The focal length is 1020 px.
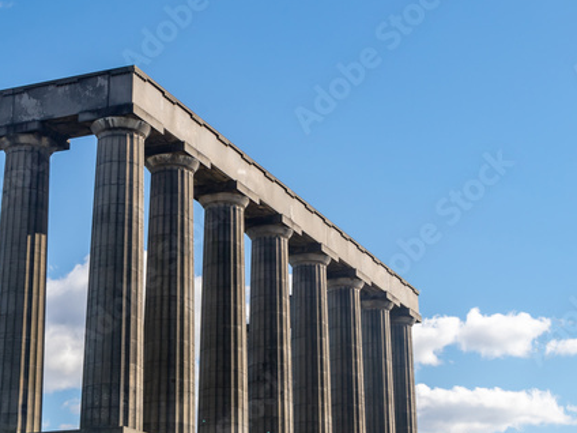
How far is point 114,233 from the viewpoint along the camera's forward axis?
3497 centimetres

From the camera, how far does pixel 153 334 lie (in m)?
36.8

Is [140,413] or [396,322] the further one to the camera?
[396,322]

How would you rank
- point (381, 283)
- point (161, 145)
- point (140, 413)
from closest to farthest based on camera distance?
point (140, 413) → point (161, 145) → point (381, 283)

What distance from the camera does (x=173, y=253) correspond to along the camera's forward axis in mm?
38069

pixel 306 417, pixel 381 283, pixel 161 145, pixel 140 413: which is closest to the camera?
pixel 140 413

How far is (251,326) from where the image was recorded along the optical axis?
45540 millimetres

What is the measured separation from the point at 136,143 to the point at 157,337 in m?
7.01

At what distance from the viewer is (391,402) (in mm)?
57816

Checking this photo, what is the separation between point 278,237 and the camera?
4754 cm

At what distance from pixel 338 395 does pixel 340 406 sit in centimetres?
60

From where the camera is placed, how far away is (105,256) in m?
34.7

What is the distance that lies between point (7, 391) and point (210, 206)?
1316 centimetres

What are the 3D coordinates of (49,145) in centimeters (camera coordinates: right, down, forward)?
(-905, -269, 3862)

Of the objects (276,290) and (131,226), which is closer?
(131,226)

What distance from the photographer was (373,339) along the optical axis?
194 ft

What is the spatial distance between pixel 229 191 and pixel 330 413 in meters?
12.9

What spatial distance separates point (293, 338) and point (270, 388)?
282 inches

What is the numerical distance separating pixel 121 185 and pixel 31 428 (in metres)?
8.91

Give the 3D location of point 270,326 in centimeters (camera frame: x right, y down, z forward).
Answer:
(-82, 488, 4499)

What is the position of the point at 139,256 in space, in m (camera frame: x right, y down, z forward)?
(-5.16, 1.40, 35.09)

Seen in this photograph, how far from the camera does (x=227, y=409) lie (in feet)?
131
